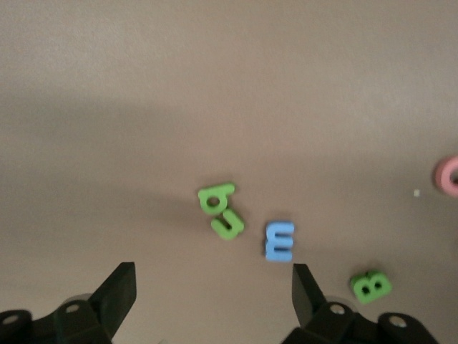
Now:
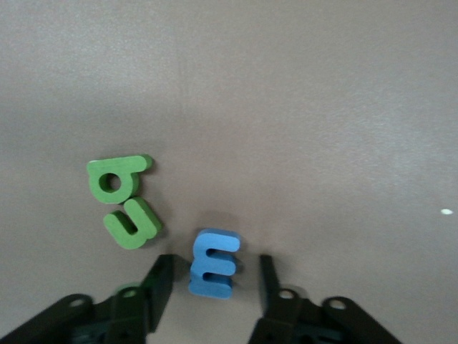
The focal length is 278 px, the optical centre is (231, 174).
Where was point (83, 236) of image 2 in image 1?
[197, 235]
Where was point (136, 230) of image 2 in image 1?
[231, 227]
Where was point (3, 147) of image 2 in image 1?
[143, 189]
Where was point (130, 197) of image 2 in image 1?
[225, 208]
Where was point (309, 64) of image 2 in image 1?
[324, 117]
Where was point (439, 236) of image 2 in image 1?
[414, 207]
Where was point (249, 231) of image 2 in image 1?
[298, 219]
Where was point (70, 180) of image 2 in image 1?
[186, 203]
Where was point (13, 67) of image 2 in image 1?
[146, 141]
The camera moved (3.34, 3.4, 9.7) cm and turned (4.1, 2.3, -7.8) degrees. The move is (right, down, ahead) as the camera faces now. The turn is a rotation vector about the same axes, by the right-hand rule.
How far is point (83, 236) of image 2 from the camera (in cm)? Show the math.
In image 1: (197, 235)
Lens distortion: small
Corrected for the turn = (197, 235) rotated by (-4.1, -2.3, 7.8) degrees = (175, 251)
Parallax in x = 175 - 83 = 92 px
Pixels from centre = 175 - 231 = -56 px
Depth = (focal length * move right - pixels from centre * move ahead) / parallax = (278 * 3.34 - (-56) * 9.7) / 92 = (928.52 - (-543.2)) / 92 = 1471.72 / 92 = 16.0 cm
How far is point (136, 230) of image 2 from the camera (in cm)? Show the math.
In image 1: (231, 227)
Lens distortion: small
Corrected for the turn = (231, 227) rotated by (-4.1, -2.3, 7.8) degrees = (211, 247)
Parallax in x = 211 - 136 = 75 px
Pixels from centre = 211 - 231 = -20 px
Depth = (focal length * move right - pixels from centre * move ahead) / parallax = (278 * 3.34 - (-20) * 9.7) / 75 = (928.52 - (-194)) / 75 = 1122.52 / 75 = 15.0 cm
